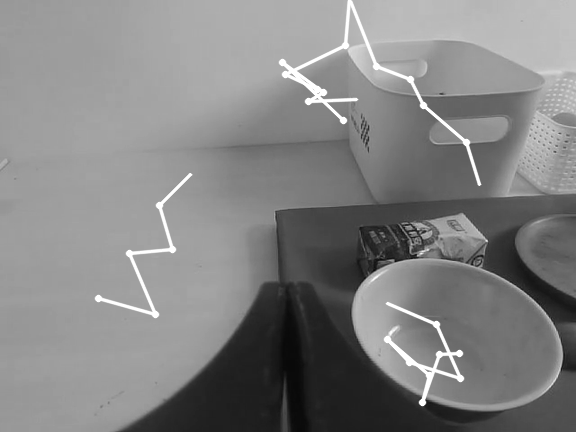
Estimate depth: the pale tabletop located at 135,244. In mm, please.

about 464 millimeters

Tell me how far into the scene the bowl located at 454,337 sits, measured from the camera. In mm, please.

about 320 millimeters

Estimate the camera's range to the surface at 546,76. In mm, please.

about 647 millimeters

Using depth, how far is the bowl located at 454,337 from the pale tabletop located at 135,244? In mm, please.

about 318 millimeters

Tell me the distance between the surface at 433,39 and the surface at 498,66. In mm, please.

about 115 millimeters

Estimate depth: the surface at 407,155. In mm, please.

about 454 millimeters

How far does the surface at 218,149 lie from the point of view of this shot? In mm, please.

about 669 millimeters

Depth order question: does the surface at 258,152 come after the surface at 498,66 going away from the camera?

yes

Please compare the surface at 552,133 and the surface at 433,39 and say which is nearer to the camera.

the surface at 552,133

